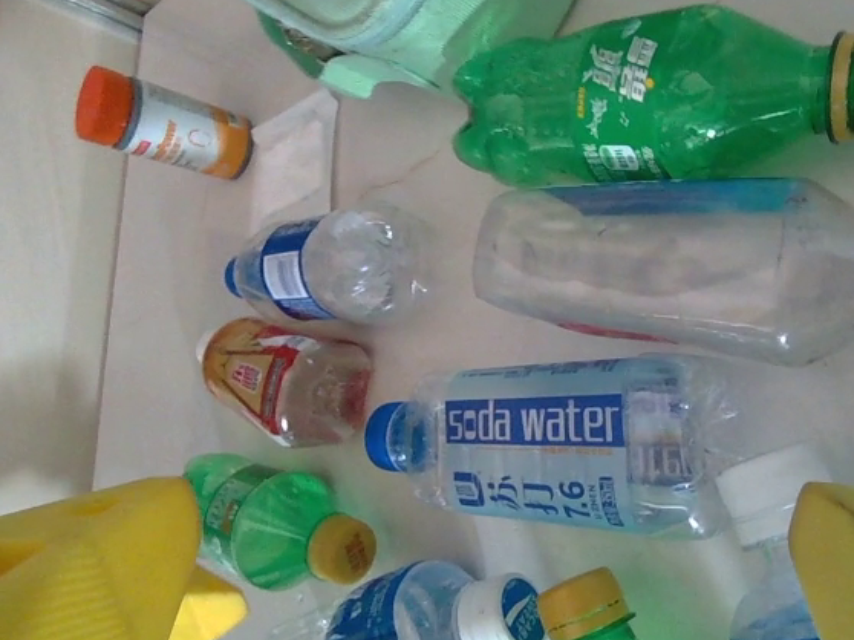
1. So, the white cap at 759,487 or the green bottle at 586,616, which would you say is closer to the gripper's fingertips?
white cap
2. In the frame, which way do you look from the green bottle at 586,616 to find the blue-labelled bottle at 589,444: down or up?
up
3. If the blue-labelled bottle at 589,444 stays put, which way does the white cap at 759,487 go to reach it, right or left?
left
